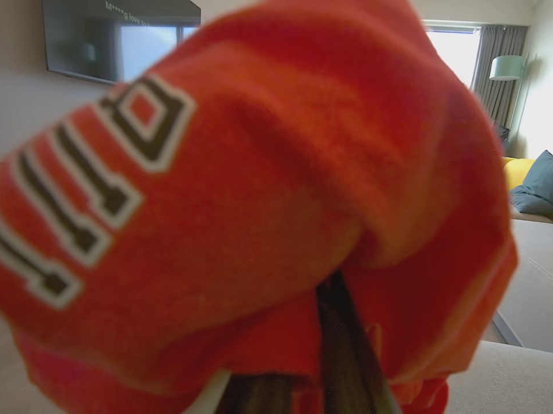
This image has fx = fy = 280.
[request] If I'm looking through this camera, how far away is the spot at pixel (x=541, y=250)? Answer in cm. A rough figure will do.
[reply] 88 cm
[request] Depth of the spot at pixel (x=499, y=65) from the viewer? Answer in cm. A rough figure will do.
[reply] 274 cm
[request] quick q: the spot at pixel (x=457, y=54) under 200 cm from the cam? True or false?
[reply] false
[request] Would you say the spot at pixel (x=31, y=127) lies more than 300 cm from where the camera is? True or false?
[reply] false
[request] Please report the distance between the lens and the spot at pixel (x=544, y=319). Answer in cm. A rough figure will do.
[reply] 70 cm
